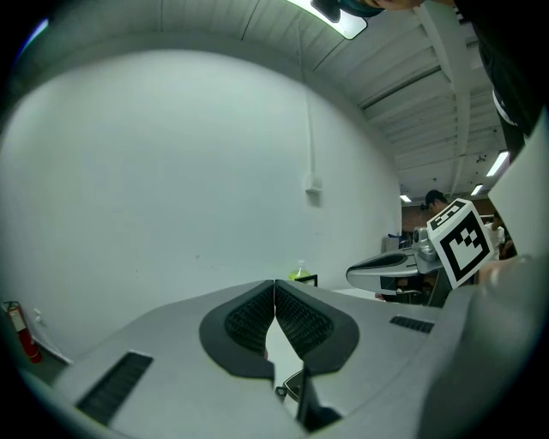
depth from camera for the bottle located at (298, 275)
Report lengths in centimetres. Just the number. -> 50.8
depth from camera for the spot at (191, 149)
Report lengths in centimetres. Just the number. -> 44.8
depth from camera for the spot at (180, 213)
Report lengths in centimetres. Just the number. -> 42.7
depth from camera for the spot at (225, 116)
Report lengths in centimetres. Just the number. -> 50.7
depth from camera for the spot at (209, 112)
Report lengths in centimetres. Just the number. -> 47.5
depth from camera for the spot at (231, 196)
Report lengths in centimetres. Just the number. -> 51.4
